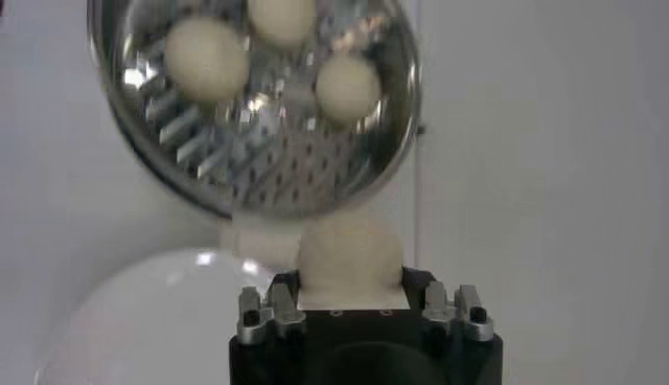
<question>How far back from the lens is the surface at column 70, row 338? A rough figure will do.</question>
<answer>0.37m</answer>
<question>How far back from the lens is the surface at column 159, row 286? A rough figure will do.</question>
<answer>0.42m</answer>
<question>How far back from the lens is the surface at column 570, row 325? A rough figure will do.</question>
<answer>0.70m</answer>
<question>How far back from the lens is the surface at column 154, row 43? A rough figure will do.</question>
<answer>0.32m</answer>
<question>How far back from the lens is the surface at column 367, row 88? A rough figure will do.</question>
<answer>0.36m</answer>
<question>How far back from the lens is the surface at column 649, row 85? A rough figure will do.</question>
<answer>0.92m</answer>
